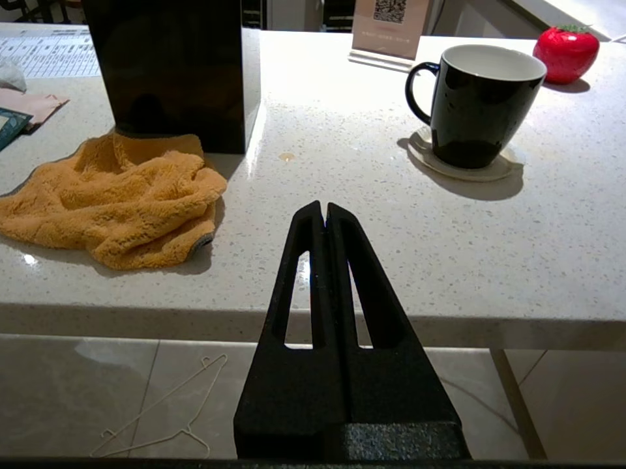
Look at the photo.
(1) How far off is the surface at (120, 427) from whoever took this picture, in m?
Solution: 1.056 meters
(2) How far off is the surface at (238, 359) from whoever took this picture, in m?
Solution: 1.233 meters
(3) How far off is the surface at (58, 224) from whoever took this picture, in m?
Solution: 0.316 meters
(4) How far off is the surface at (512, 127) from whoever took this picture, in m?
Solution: 0.419 meters
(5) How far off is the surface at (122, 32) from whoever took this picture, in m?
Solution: 0.360 meters
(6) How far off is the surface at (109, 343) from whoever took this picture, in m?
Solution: 1.224 meters
